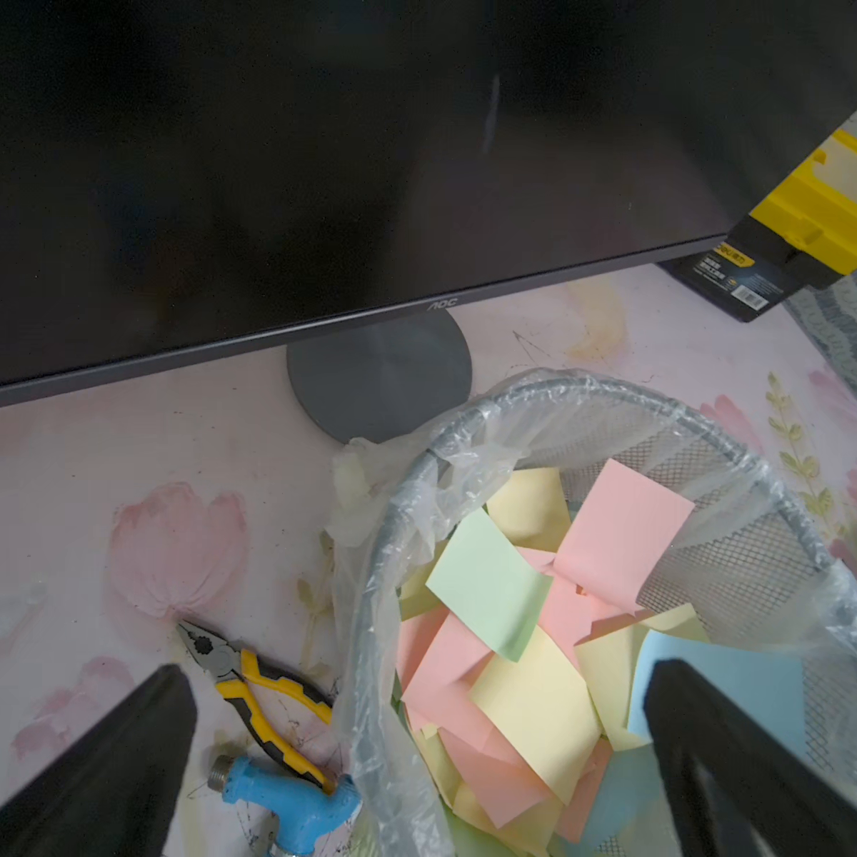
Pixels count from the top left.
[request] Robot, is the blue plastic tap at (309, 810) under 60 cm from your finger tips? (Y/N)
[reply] Y
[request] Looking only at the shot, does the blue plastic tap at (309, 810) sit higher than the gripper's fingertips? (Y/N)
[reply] N
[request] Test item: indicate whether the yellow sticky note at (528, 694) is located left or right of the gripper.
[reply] right
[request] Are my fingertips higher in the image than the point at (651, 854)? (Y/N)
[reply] Y
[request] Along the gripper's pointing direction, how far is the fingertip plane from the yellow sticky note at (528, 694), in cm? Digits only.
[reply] 10.5
